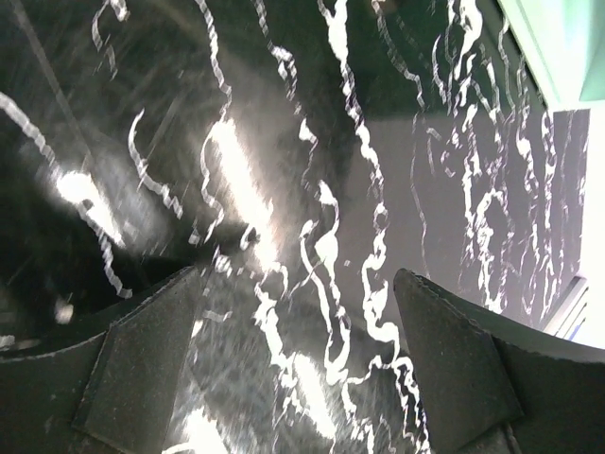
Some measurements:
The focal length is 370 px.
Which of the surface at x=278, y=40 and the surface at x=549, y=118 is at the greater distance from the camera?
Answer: The surface at x=549, y=118.
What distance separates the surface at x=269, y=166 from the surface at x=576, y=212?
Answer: Around 18.2 inches.
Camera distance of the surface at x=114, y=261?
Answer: Around 5.2 inches.
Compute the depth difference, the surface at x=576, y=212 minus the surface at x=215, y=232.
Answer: Around 11.9 inches.
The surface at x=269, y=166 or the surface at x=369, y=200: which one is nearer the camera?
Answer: The surface at x=269, y=166.
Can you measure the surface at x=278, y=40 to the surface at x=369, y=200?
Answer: Around 3.9 inches.
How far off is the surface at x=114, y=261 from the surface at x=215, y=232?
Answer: Around 1.6 inches.
